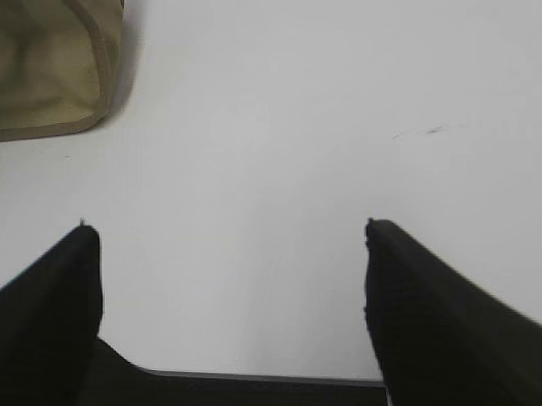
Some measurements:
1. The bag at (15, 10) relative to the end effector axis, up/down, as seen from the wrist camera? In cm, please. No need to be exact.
2 centimeters up
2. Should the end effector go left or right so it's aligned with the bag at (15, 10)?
left
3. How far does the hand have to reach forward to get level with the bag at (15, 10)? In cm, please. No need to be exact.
28 centimeters
